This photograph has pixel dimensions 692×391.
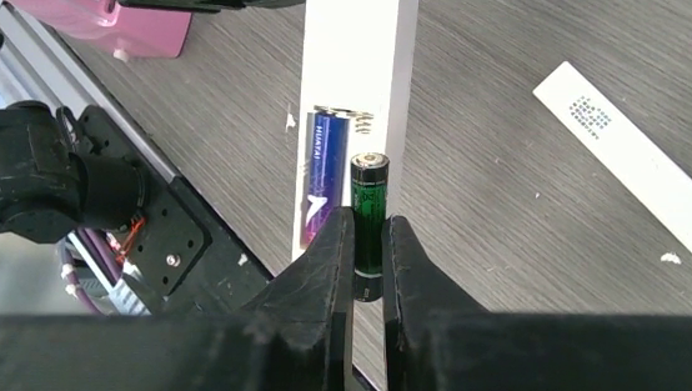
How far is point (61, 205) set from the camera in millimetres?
397

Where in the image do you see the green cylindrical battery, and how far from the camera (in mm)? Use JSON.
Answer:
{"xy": [369, 194], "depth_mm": 132}

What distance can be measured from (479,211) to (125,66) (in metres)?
0.367

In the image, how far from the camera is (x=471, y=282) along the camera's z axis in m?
0.353

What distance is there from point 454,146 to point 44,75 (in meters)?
0.451

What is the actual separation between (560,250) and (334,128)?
0.720ft

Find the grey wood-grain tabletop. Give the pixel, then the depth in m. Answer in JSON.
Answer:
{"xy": [661, 13], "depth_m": 0.307}

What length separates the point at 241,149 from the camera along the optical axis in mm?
448

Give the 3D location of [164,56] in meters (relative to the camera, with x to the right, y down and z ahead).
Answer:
(-0.163, -0.125, 0.490)

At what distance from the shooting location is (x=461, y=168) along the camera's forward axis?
0.360 meters

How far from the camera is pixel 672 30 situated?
30.4 cm

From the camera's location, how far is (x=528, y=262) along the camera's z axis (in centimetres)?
33.6

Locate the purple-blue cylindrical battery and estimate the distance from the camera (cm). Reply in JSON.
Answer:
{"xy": [319, 181], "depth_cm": 16.9}

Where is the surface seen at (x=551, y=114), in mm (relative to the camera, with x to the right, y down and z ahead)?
(131, -52, 335)

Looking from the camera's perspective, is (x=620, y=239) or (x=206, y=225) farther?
(x=206, y=225)

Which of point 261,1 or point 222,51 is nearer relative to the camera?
point 261,1

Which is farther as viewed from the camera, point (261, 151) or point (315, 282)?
point (261, 151)

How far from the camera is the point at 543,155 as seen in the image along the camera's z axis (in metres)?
0.335

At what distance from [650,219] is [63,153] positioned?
39.4cm

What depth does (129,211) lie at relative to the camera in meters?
0.466
